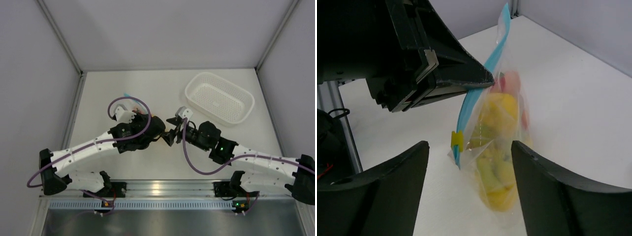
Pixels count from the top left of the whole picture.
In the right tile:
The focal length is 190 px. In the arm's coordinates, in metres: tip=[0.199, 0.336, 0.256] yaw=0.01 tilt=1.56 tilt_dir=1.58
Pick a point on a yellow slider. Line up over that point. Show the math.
Yellow slider: pixel (457, 139)
Spot straight below the gripper: (474, 218)
Error right in the picture ≈ -0.011 m
Error up in the picture ≈ 0.017 m
Picture right, in the arm's axes = (cos(yaw), sin(yaw)) = (cos(0.01), sin(0.01)) = (1.000, 0.010)
Picture up, in the arm's axes = (-sin(yaw), cos(yaw)) = (-0.010, 1.000)
Move = error right · picture right + error up · picture up = -0.011 · (1.000, 0.010) + 0.017 · (-0.010, 1.000) = (-0.011, 0.017) m
New position = tip + move = (0.199, 0.336) + (-0.011, 0.017) = (0.188, 0.353) m
Distance to move = √((-0.011)² + 0.017²) = 0.02025 m
Lined up before the move (within 0.02 m)? 0.02025 ≥ 0.02, so no
